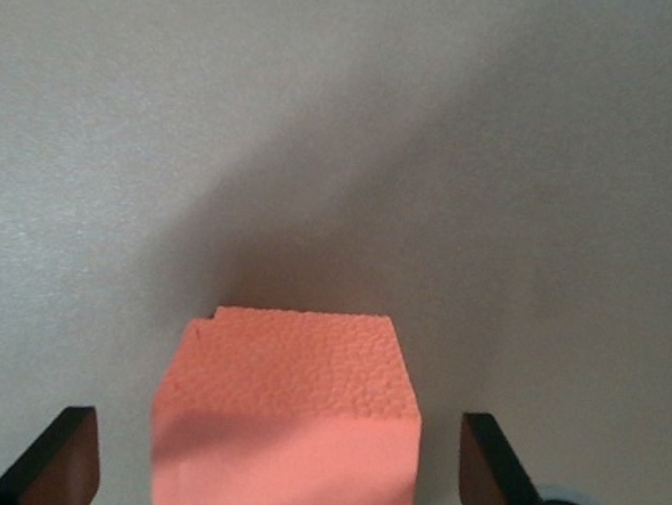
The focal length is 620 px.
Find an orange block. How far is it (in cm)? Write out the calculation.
Position in the image: (287, 414)
Opposite edges: (152, 446), (418, 446)
Apparent size = 418 - 152 = 266 px
True size ≈ 5.8 cm
Distance from the camera = focal length × true size / apparent size = 620 × 5.8 / 266 = 13.5 cm
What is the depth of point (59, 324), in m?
0.190
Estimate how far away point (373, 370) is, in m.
0.155
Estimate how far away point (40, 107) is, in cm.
17.3
